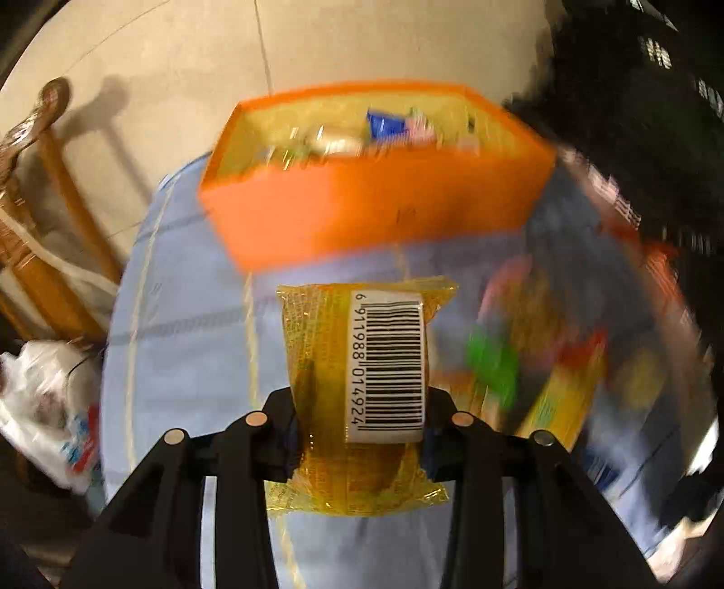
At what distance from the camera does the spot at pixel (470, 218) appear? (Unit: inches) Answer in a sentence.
From the look of it, the spot at pixel (470, 218) is 10.6 inches from the camera.
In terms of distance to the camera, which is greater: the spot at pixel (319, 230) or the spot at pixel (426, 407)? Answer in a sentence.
Of the pair the spot at pixel (319, 230) and the spot at pixel (426, 407), the one farther out is the spot at pixel (319, 230).
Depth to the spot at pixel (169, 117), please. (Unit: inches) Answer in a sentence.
The spot at pixel (169, 117) appears at a camera distance of 12.3 inches.
